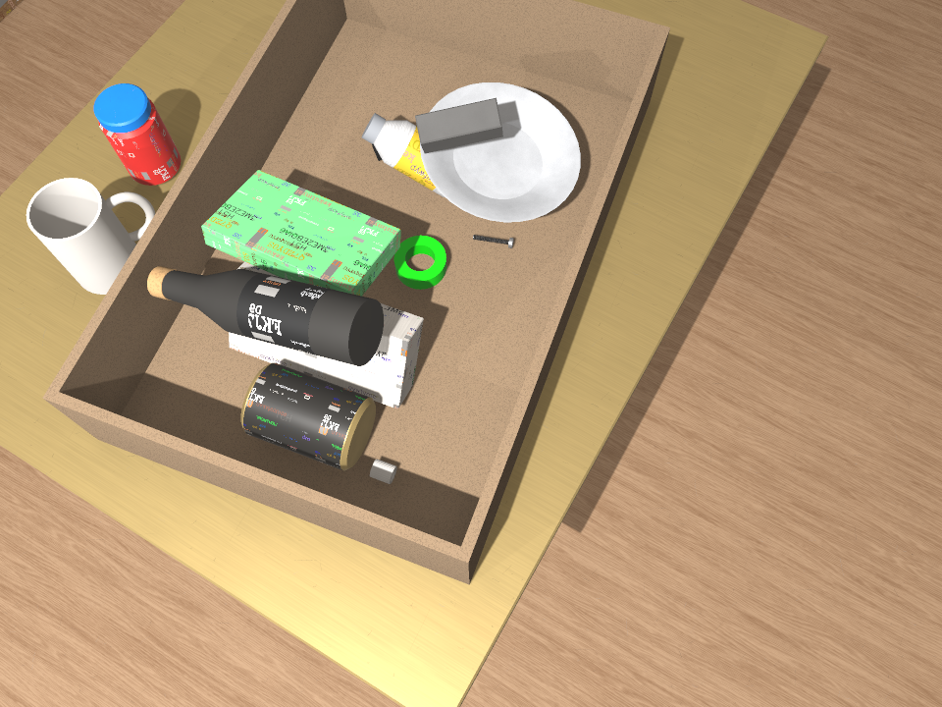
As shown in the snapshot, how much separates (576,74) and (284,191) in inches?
15.09

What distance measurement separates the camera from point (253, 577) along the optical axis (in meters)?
0.812

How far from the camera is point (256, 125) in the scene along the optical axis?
3.098 feet

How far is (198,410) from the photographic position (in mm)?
875

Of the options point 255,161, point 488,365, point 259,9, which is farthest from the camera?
point 259,9

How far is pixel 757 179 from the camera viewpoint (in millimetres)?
2033

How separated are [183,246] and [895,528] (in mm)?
1475

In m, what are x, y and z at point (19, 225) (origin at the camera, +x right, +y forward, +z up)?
(-0.506, 0.966, 0.143)

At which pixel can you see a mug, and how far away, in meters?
(96, 243), 0.855 meters

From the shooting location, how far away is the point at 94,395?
2.675ft

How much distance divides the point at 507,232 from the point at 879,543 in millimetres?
1178

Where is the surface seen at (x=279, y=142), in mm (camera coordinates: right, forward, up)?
(-223, 1005, 245)

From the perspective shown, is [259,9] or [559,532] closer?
[259,9]

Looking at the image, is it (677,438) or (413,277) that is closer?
(413,277)

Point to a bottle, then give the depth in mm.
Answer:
[280, 311], 745 mm

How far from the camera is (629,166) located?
0.992 meters

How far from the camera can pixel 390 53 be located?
3.464 feet

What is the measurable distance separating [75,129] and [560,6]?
58.1 centimetres

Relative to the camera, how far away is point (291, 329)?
2.436 ft
